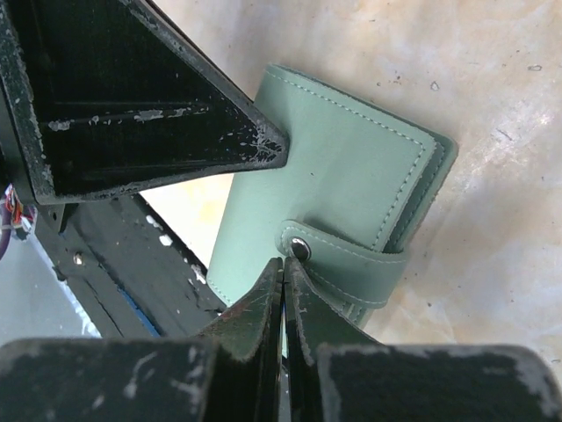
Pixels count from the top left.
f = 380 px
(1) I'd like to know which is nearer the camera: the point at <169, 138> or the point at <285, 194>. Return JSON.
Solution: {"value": "point at <169, 138>"}
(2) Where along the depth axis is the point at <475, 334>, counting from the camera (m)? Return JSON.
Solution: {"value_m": 0.126}
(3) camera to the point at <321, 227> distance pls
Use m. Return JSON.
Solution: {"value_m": 0.139}
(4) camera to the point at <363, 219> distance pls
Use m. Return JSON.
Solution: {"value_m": 0.128}
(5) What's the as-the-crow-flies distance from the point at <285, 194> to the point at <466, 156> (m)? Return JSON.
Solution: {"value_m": 0.066}
